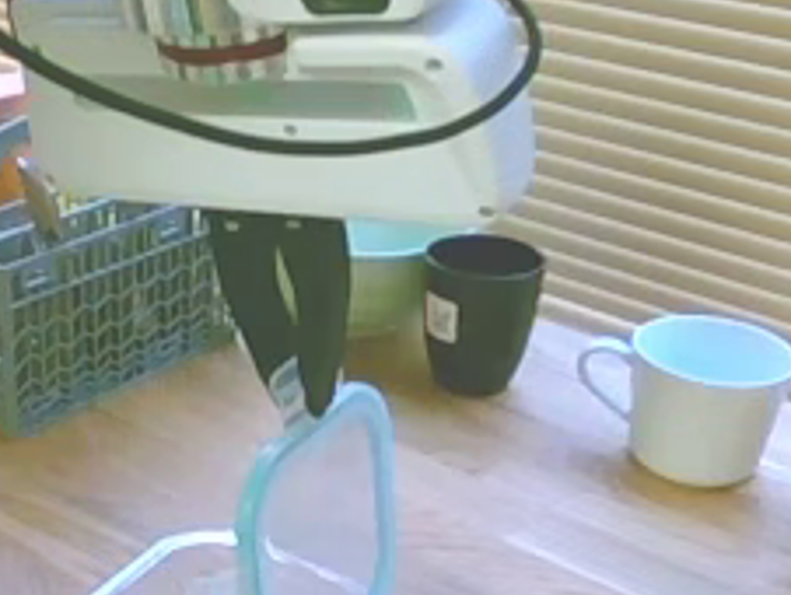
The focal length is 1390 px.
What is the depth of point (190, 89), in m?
0.507
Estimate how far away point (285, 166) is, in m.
0.502
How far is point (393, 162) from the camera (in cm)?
47.8
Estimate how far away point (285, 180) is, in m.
0.505
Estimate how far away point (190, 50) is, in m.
0.478
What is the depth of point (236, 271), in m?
0.553
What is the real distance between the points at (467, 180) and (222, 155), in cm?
9.6
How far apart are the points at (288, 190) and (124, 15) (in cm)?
8.6
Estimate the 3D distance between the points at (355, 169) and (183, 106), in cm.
7.0
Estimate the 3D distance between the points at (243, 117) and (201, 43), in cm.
3.2
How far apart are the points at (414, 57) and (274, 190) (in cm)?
8.4
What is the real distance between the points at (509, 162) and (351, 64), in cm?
6.2
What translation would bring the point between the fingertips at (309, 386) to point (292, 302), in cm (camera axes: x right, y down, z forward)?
-1.0, -3.2, -3.7
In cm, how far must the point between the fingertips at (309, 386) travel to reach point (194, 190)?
10.2
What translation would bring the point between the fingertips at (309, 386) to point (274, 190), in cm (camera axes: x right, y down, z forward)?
-1.9, -6.9, -7.3
